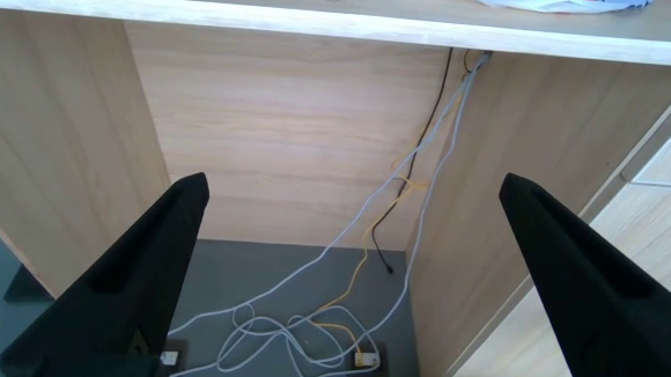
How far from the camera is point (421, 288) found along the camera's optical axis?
111.9cm

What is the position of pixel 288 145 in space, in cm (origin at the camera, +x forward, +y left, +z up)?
(103.1, 11.9, 10.9)

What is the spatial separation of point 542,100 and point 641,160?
0.735 ft

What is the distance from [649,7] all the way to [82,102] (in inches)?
31.26

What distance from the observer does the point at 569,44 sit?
303 mm

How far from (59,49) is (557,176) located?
78.5 centimetres

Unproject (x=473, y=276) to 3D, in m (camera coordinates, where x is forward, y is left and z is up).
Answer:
(0.799, -0.283, -0.183)

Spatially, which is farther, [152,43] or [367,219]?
[367,219]

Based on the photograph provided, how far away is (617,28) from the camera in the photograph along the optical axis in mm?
314

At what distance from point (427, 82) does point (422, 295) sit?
579mm

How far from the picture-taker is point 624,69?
1.525ft

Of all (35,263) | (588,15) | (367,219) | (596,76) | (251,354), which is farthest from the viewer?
(367,219)

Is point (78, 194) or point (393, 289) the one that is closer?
point (78, 194)

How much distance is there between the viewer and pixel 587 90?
1.712ft

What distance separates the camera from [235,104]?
0.951m

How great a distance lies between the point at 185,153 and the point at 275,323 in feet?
1.786

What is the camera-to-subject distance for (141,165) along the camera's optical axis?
0.939 metres

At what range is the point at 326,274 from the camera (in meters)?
1.248

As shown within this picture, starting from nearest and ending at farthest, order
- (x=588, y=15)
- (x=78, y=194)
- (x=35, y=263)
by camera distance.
1. (x=588, y=15)
2. (x=35, y=263)
3. (x=78, y=194)

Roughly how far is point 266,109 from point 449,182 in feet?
1.567

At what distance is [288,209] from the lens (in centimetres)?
120.2

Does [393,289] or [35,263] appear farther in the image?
[393,289]

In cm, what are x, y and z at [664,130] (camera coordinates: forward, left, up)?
(40.1, -32.8, 5.8)
